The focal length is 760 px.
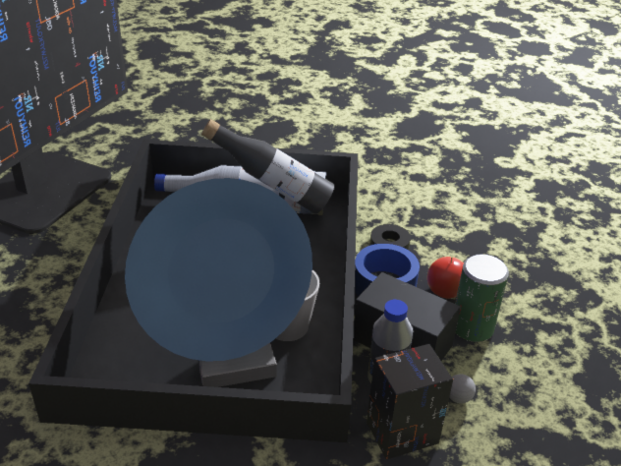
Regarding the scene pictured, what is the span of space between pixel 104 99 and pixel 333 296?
63.2 cm

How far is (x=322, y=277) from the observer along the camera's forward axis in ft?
4.062

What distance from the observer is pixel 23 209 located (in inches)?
53.03

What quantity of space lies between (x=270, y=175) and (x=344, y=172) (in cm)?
22.2

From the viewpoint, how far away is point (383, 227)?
1.326 metres

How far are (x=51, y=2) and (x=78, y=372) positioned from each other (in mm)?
630

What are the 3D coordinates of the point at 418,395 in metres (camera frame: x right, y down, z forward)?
(0.129, 0.195, 0.902)

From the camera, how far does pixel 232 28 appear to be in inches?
80.68

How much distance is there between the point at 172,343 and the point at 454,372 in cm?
40.1

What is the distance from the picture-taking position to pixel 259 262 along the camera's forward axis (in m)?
1.078

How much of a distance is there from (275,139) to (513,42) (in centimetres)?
83.2

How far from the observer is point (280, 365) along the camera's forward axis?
108.2 centimetres

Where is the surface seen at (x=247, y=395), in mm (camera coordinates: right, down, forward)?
(-79, 202, 943)

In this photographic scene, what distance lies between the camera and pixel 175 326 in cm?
105.5

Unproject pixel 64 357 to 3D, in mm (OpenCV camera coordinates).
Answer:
(-331, 167, 1030)

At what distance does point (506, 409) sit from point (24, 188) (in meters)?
0.915

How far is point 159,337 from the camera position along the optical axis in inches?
41.06

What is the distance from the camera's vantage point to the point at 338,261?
127.4cm
